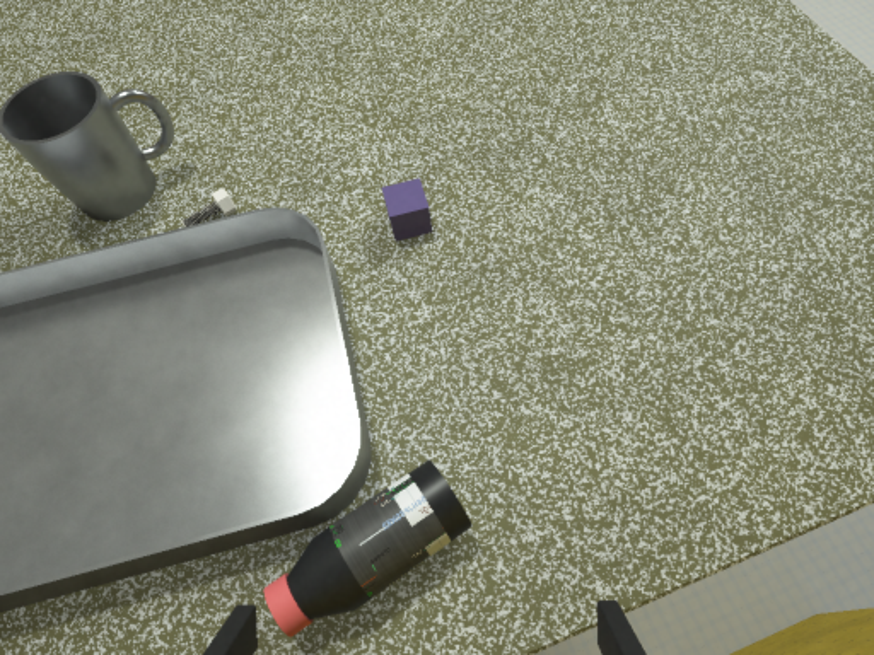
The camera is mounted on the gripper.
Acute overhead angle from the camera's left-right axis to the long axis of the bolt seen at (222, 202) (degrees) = 37
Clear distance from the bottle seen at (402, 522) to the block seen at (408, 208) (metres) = 0.19
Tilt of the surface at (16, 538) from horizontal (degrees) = 0
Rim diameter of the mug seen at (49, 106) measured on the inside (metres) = 0.07
